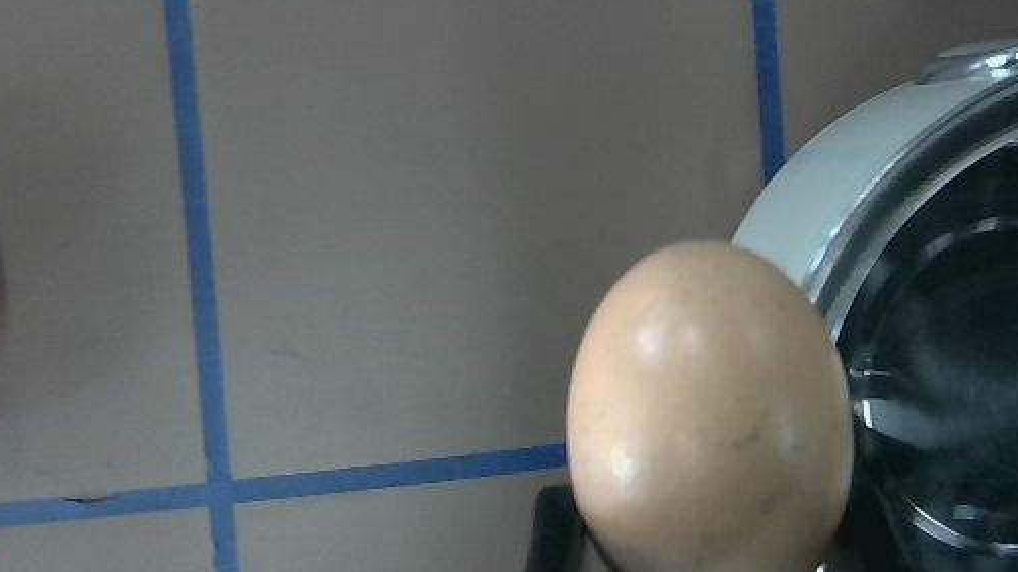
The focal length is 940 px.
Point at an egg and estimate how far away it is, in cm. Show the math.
Location: (710, 414)
Edges: (568, 438), (850, 438)
Span in the image = 850 − 568 = 282 px
True span ≈ 4.5 cm
Distance from the camera = focal length × true span ÷ span in the image = 940 × 4.5 ÷ 282 = 15.0 cm
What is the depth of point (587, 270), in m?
0.40
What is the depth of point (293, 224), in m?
0.39
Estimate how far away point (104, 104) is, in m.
0.38
